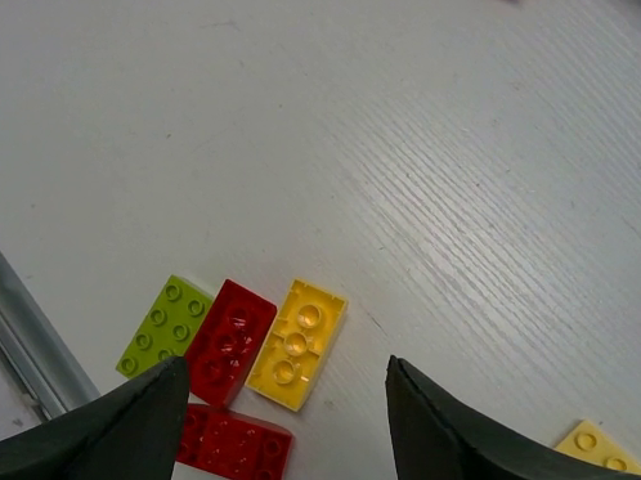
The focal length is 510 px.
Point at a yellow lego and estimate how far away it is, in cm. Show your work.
Location: (300, 337)
Endpoints: (272, 399), (323, 291)
Size in the image = sqrt((323 - 272)^2 + (399 - 291)^2) = 119 px
True size: about 6.3 cm
Distance = focal length * true size / size in the image = 510 * 6.3 / 119 = 27.0 cm
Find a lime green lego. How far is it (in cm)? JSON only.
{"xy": [166, 333], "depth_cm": 28.2}
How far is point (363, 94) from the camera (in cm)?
29.0
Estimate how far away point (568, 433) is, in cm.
25.6
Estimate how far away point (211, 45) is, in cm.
31.1
